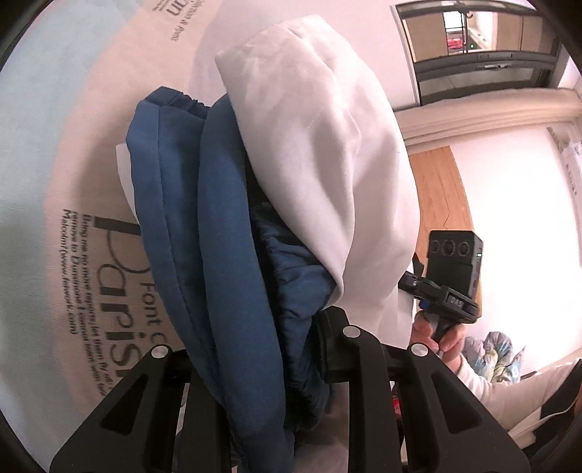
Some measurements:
<question>Give me the range from the camera to pixel <415, 163>. No need to be exact. Spell it out.</question>
<answer>One hundred thirty-four centimetres</answer>
<question>Give me the range from the camera to pixel <123, 111>. No need to be exact. Spell it out.</question>
<answer>Thirteen centimetres</answer>
<question>Give me the range from the camera to pixel <195, 91>. No need to be exact. Spell it out.</question>
<answer>Twenty-one centimetres</answer>
<question>Give me the range from the camera to pixel <369, 370>. No need to be exact. Spell it out.</question>
<answer>Six centimetres</answer>
<question>Give me the range from the camera to pixel <129, 255>. No need to be exact. Spell it out.</question>
<answer>Fourteen centimetres</answer>
<question>Give me the range from the camera to pixel <434, 150>. No need to be exact. Spell it out.</question>
<answer>One hundred twenty-six centimetres</answer>
<question>how far is it pixel <140, 83> to pixel <415, 163>
No need to be exact. Spell it out.</question>
<answer>One hundred sixty-three centimetres</answer>
